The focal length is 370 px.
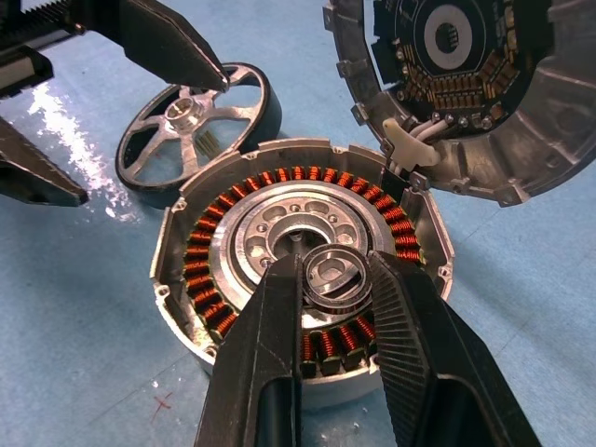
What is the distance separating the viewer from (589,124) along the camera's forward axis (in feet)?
0.224

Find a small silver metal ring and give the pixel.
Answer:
(331,276)

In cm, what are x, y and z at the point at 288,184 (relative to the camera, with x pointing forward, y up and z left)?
(13.0, 1.4, 0.2)

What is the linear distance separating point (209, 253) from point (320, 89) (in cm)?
14.6

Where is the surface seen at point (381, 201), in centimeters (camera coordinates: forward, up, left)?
(12.4, 0.8, -3.0)

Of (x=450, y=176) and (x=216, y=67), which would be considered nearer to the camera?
(x=450, y=176)

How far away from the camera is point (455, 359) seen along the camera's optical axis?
2.40 inches

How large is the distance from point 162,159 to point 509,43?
0.525ft

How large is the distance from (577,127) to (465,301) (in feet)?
0.251

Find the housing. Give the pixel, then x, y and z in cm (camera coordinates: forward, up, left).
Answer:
[279, 228], at (11.9, -0.2, 0.4)

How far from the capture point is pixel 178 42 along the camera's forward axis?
14.2cm

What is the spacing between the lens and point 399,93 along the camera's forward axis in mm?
112

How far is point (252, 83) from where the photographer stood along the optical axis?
0.174 m

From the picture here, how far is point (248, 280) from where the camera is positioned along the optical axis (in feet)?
0.353

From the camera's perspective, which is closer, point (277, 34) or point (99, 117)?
point (99, 117)

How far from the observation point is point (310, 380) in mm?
89

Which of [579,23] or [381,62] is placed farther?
[381,62]

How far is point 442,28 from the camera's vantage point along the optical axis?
0.296ft

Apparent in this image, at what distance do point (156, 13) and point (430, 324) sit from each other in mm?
144
